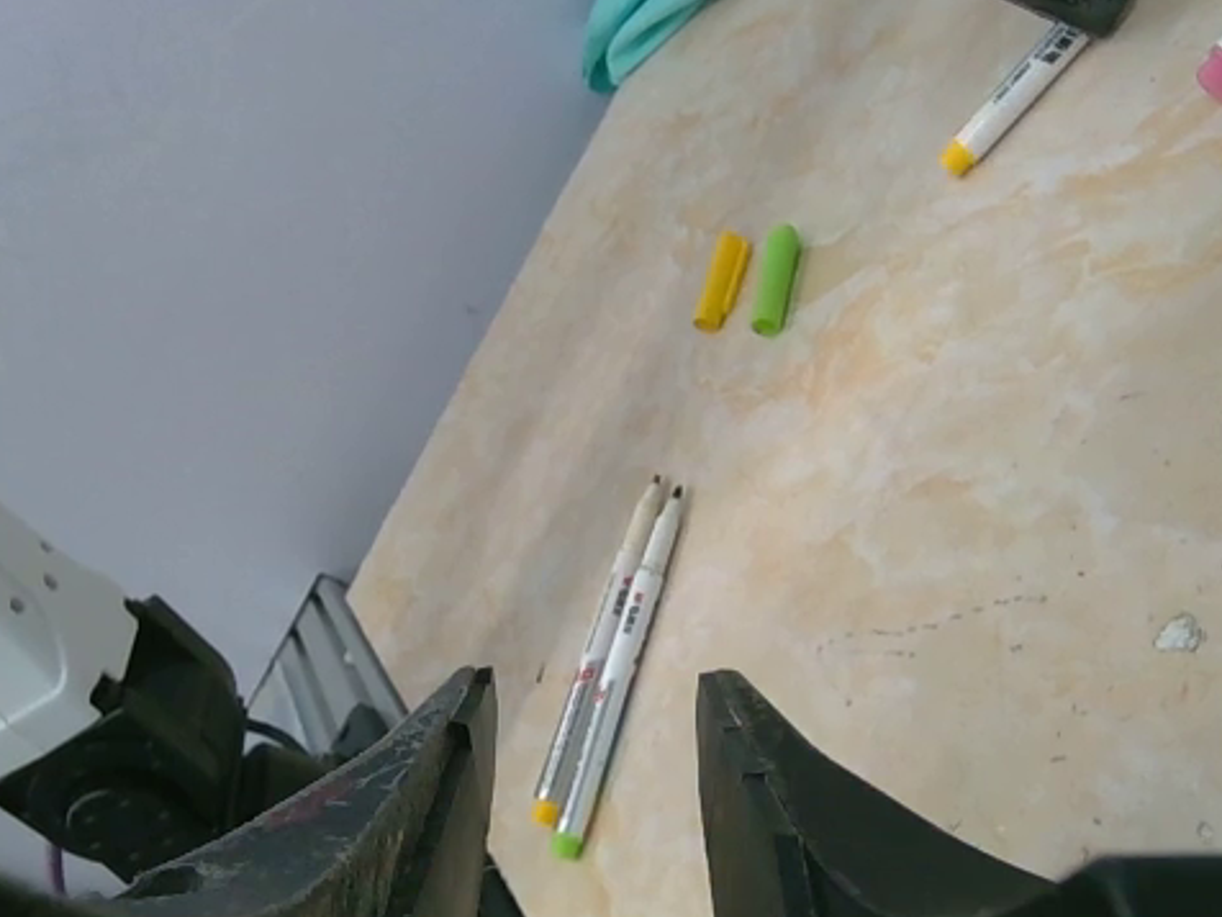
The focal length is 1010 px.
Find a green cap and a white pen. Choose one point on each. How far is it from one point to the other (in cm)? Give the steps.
Green cap: pixel (781, 258), depth ~ 36.3 cm
White pen: pixel (650, 579), depth ~ 34.7 cm
Offset in the image plane ~ 12.5 cm
Depth offset = 36.3 - 34.7 = 1.6 cm
Distance = sqrt(offset in the image plane**2 + depth offset**2) = sqrt(12.5**2 + 1.6**2) = 12.6 cm
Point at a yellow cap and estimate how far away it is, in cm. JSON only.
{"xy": [730, 258], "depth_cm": 39.7}
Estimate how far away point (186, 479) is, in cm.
65.6
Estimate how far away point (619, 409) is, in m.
0.44
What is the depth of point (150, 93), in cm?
59.0
